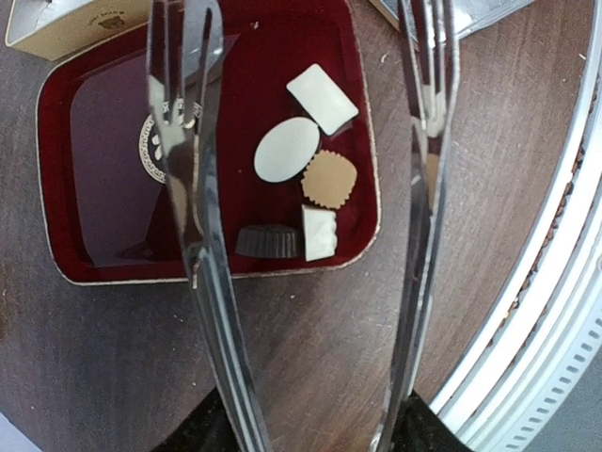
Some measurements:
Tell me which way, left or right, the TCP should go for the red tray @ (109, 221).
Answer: Left!
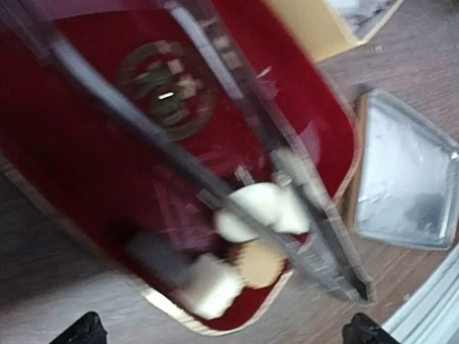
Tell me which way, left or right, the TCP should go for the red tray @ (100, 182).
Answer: Left!
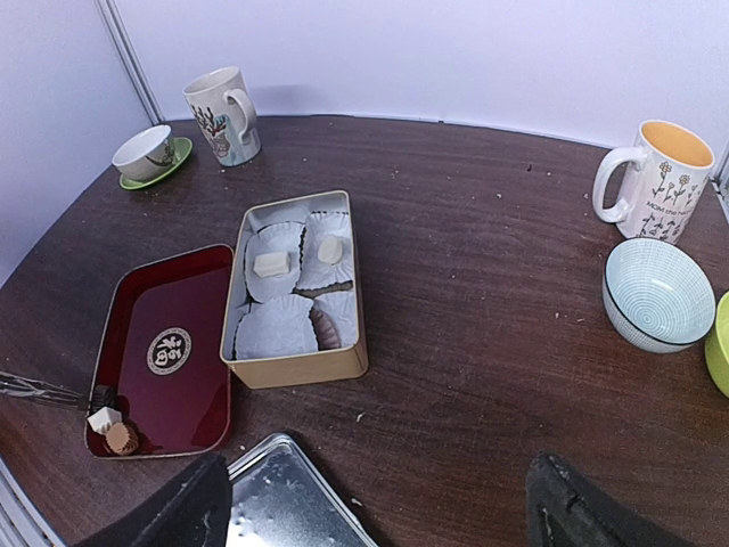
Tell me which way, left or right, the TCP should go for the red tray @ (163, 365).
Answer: Left!
